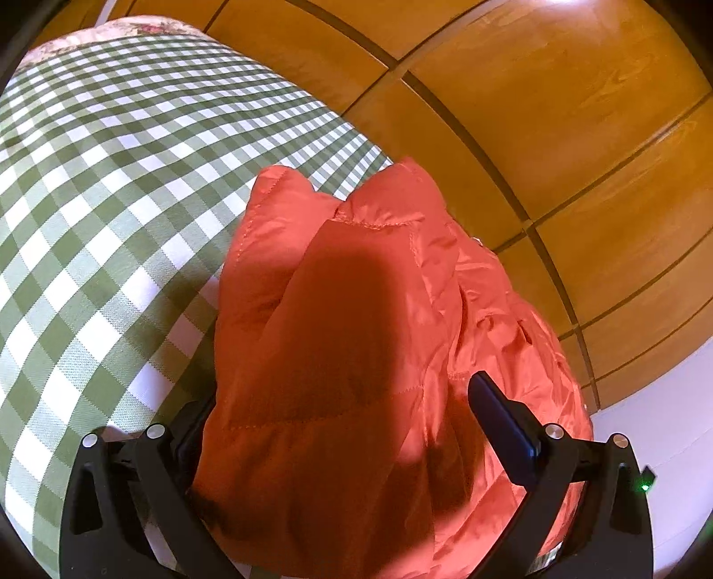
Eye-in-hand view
Between the spot at pixel 159,160 and the spot at pixel 568,231, what's closest to the camera?
The spot at pixel 159,160.
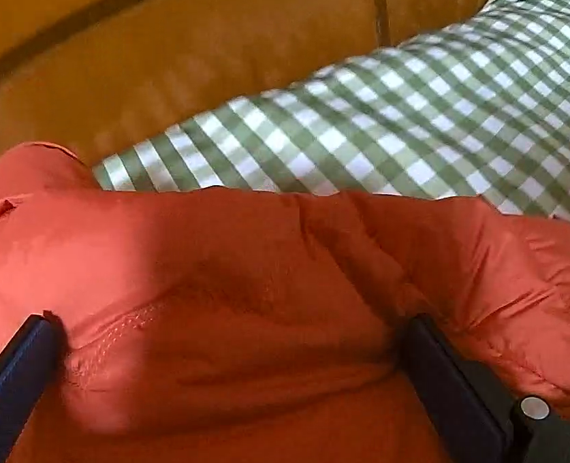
Between the spot at pixel 80,61 and the spot at pixel 71,259, what's closest to the camera?
The spot at pixel 71,259.
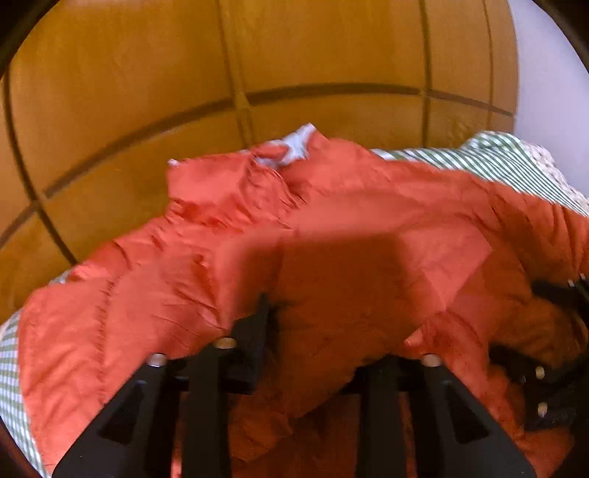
Between the spot at pixel 431,128 and the spot at pixel 364,67, what's closest to the camera?
The spot at pixel 364,67.
